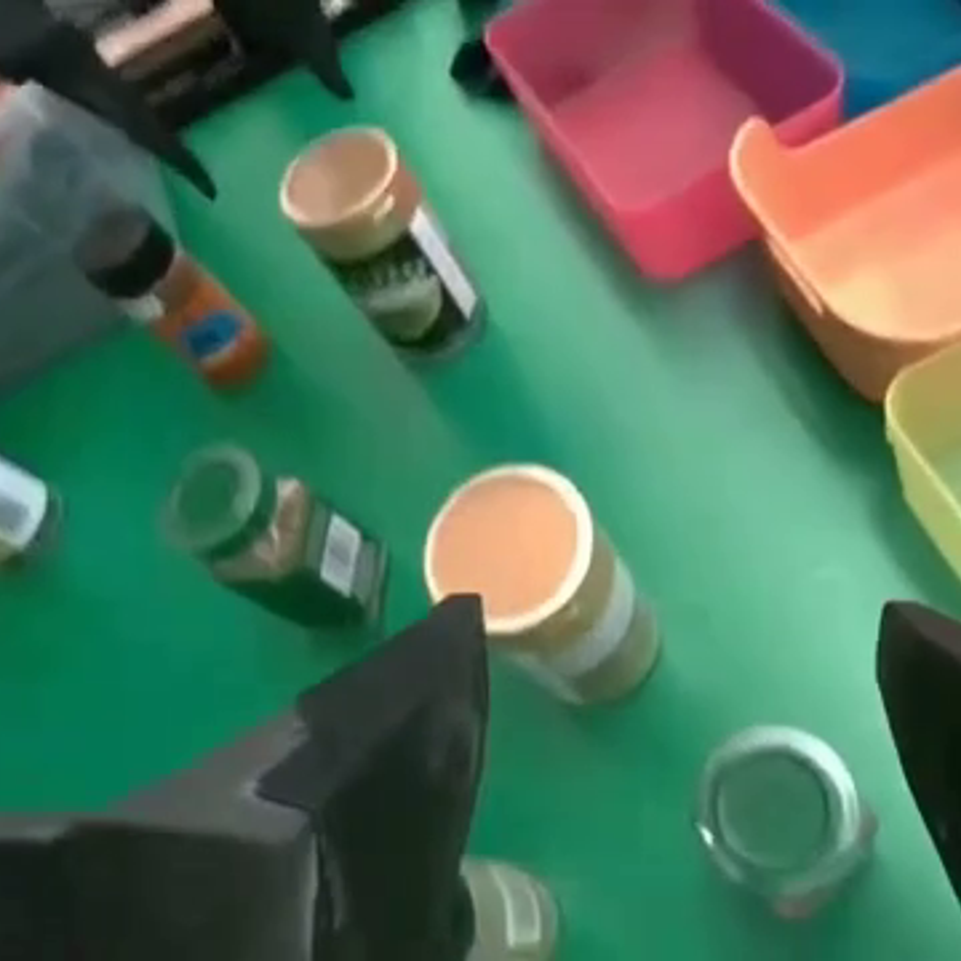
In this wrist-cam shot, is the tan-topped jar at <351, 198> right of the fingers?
No.

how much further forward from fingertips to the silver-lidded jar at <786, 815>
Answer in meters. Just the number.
0.088

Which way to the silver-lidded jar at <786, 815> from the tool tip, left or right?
right

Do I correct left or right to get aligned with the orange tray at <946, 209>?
right

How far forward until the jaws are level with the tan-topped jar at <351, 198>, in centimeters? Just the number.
30.8

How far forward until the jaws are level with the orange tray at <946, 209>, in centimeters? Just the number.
35.4

